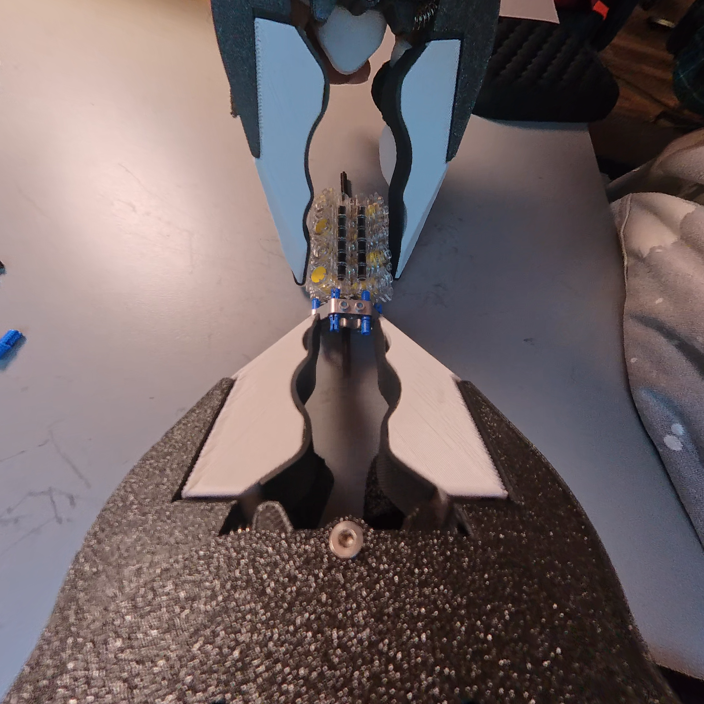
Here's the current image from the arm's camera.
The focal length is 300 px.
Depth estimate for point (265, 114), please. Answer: 11.5 cm or so.
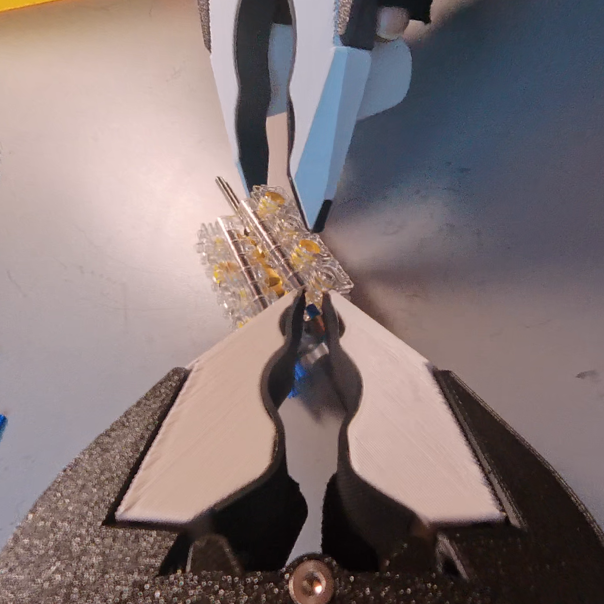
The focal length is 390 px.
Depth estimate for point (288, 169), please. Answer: 16.0 cm or so.
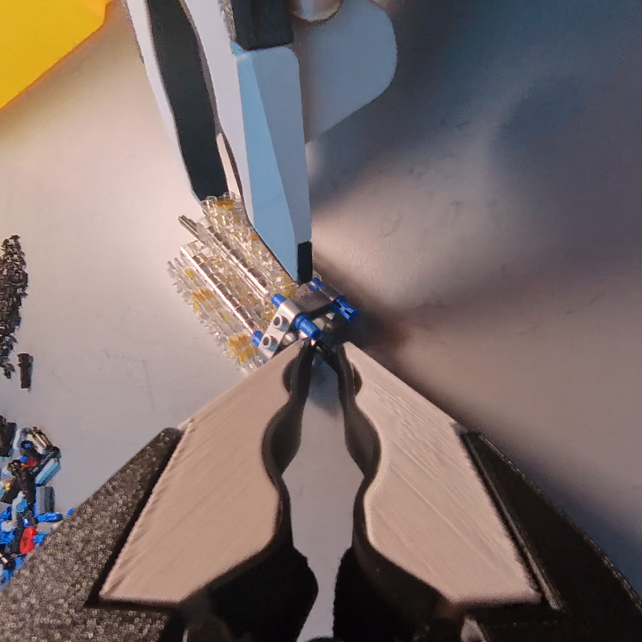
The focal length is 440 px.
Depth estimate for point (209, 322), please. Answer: 18.2 cm or so.
